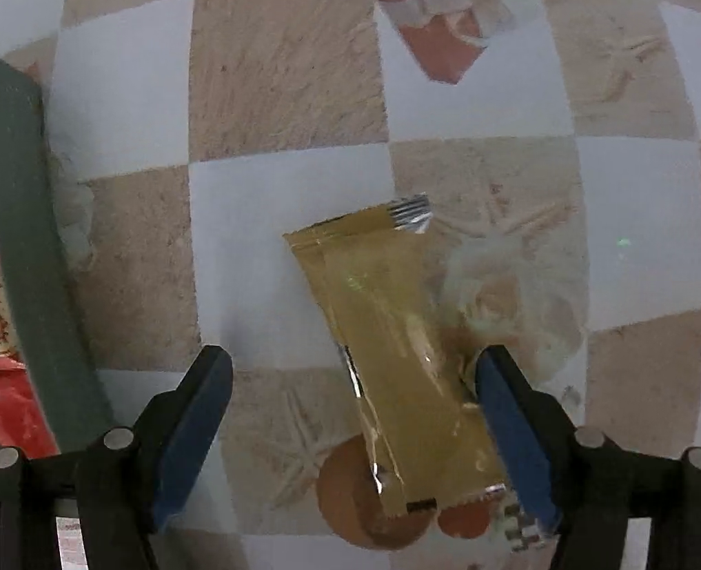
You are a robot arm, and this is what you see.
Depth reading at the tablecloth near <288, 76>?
0.120m.

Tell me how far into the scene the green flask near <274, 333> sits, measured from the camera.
Green flask not visible.

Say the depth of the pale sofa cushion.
Not visible.

